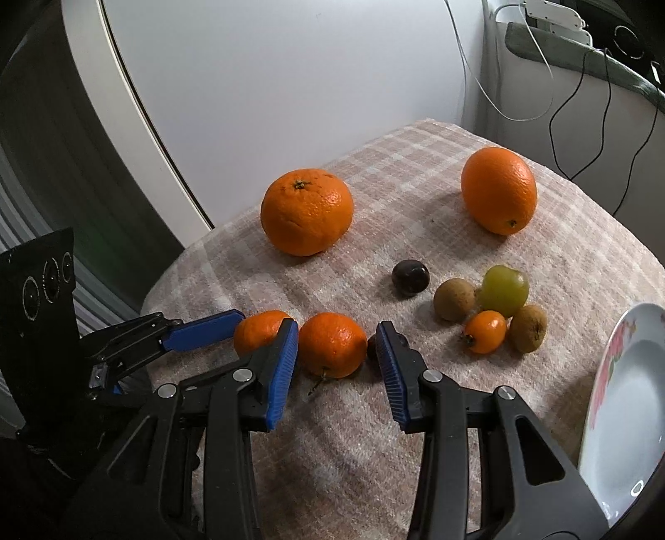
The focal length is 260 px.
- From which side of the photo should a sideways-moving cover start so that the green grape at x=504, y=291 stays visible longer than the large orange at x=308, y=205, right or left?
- left
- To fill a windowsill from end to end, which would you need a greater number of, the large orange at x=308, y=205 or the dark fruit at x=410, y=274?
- the dark fruit
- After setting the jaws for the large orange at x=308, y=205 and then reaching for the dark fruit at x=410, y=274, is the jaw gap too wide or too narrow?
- too wide
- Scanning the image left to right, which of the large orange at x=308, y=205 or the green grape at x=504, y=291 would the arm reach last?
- the green grape
